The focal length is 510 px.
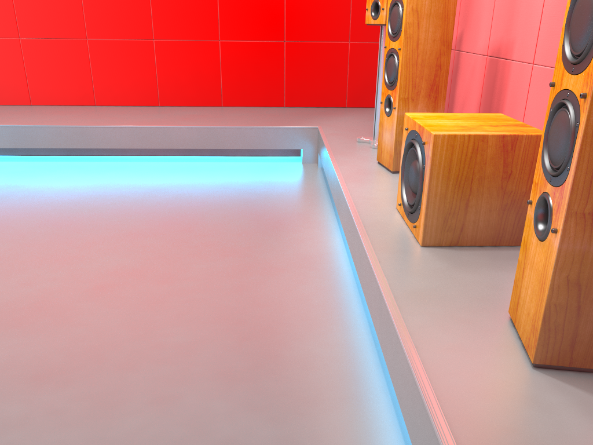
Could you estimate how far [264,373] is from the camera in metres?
1.42

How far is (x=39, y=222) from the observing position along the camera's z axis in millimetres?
2436

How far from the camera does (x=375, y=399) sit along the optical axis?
1.33 metres

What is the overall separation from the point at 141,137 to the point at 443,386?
2.85 m

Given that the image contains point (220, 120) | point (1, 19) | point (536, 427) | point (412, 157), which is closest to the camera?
point (536, 427)

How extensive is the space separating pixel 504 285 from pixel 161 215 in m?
1.70

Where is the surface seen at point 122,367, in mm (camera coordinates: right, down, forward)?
(-488, 407, 1439)

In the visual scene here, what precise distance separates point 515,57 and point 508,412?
1.84m

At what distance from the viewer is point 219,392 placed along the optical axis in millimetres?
1349

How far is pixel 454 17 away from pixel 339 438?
178 centimetres

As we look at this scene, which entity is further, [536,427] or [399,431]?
[399,431]

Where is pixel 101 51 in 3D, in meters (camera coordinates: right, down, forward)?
(-1.50, -1.30, 3.93)

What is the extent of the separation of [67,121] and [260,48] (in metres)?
1.51

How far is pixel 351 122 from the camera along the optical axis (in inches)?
140

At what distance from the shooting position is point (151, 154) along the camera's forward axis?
363 centimetres

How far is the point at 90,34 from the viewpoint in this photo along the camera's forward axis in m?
3.88

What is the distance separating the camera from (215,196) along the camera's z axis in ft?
9.29

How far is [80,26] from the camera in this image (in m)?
3.86

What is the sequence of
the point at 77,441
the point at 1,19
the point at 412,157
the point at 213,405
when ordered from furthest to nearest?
the point at 1,19
the point at 412,157
the point at 213,405
the point at 77,441

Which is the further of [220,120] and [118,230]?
[220,120]

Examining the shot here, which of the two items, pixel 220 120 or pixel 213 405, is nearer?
pixel 213 405

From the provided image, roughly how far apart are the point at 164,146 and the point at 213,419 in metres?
2.46

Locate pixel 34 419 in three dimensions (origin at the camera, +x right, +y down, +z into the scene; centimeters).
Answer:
(-64, 48, 125)
